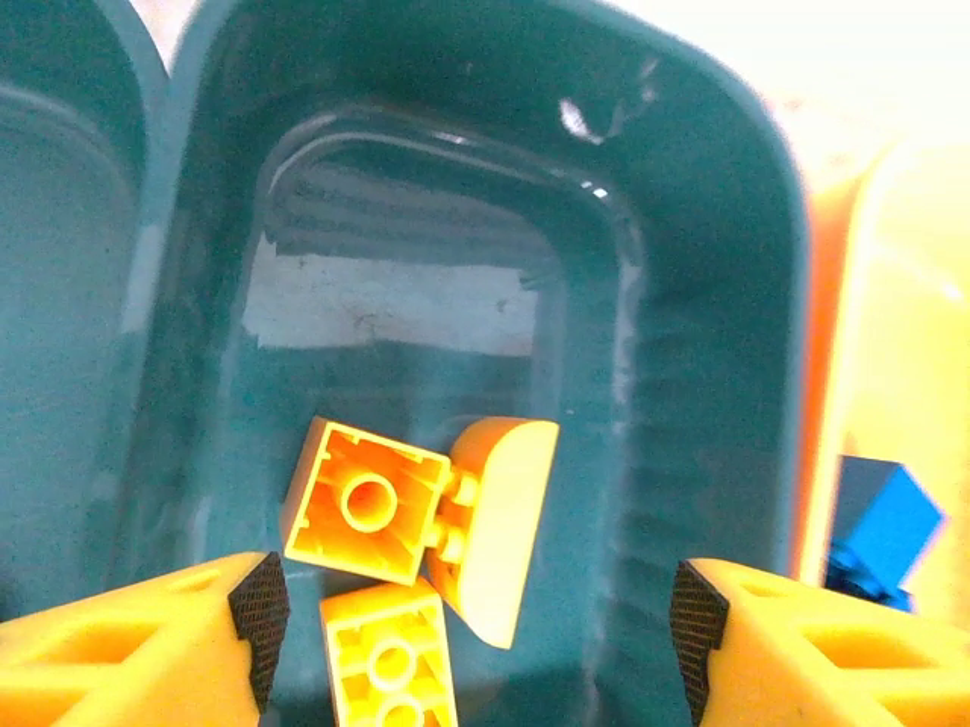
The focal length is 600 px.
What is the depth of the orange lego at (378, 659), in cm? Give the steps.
True size ≈ 3.2 cm
Edge pixels: (329, 666), (448, 651)
Size in the image = √((448 − 329)² + (666 − 651)²) = 120 px
Distance = focal length × true size ÷ size in the image = 600 × 3.2 ÷ 120 = 16.0 cm
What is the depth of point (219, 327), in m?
0.167
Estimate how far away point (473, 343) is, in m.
0.199
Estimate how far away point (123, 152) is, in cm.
16.4
